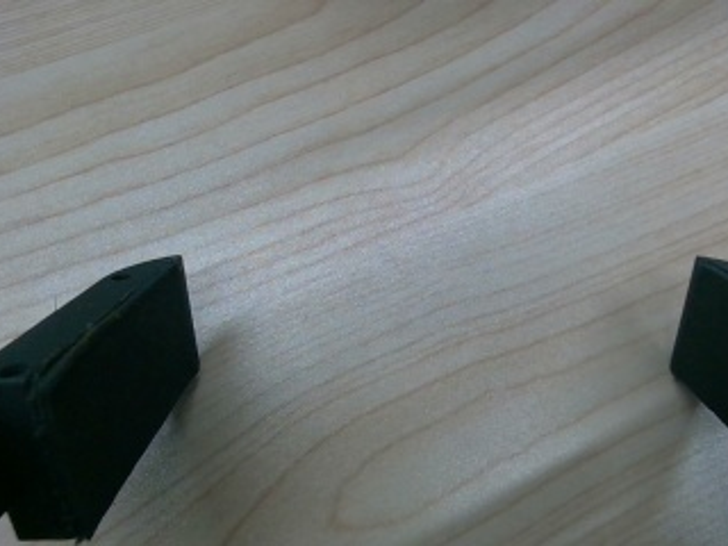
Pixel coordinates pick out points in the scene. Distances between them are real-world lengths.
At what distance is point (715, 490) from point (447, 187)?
0.060m

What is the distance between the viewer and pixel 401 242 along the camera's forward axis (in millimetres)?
82

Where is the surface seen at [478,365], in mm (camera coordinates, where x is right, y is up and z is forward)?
(17, -14, 73)

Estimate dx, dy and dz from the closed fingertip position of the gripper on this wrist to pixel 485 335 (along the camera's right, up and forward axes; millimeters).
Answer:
(2, -2, -38)

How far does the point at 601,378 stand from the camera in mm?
71

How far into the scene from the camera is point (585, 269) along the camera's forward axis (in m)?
0.078

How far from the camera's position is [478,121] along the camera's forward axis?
0.091 metres

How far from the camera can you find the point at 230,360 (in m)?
0.075

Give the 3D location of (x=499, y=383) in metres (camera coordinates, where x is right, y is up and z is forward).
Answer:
(0.020, -0.016, 0.071)

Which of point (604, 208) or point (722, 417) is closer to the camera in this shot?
point (722, 417)

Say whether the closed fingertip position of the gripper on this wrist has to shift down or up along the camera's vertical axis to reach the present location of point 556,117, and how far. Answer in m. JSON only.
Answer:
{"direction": "up", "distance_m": 0.037}

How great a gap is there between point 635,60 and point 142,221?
0.326ft

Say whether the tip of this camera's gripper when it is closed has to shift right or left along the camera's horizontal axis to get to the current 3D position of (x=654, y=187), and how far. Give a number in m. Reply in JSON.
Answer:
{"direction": "right", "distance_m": 0.035}

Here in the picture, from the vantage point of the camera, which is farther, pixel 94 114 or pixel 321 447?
pixel 94 114

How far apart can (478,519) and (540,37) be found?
9.2 cm

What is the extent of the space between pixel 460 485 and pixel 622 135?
0.069 metres

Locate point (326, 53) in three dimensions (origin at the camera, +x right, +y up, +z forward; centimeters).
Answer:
(-0.7, 4.4, 10.0)

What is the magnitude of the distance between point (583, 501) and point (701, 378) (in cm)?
2.3

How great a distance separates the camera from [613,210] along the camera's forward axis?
8.3cm

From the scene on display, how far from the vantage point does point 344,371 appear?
0.073 meters

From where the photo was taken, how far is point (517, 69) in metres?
0.097

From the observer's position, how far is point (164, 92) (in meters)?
0.097

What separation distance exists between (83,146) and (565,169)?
0.286 ft

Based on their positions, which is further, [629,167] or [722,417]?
[629,167]

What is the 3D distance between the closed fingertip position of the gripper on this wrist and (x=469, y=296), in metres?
0.036
